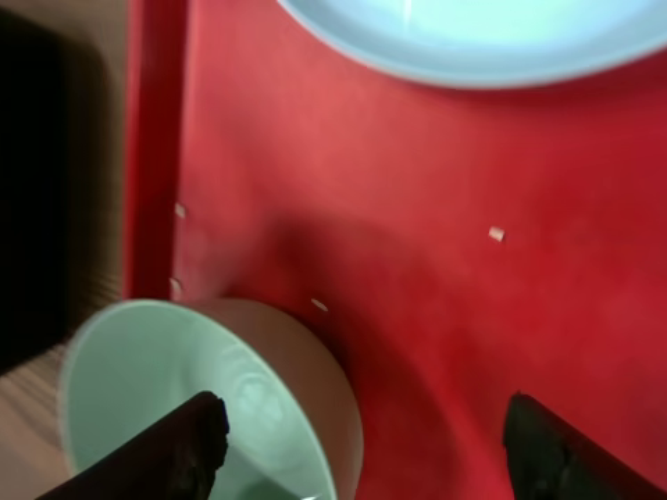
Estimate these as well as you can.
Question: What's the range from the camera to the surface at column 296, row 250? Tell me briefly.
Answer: Roughly 17 cm from the viewpoint.

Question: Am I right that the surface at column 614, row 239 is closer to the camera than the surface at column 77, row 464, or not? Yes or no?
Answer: yes

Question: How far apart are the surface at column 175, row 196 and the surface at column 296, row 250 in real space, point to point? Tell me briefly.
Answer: It's about 6 cm.

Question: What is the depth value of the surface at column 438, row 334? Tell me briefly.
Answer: That's 15 cm.

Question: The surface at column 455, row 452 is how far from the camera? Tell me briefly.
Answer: The camera is 16 cm from the surface at column 455, row 452.

